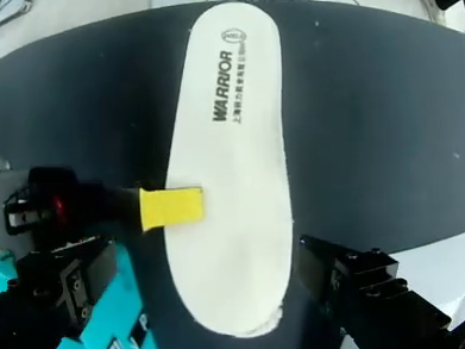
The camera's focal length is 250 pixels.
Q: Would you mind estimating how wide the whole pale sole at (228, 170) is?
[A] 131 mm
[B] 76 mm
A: [B] 76 mm
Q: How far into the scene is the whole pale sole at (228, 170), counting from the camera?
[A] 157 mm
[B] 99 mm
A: [A] 157 mm
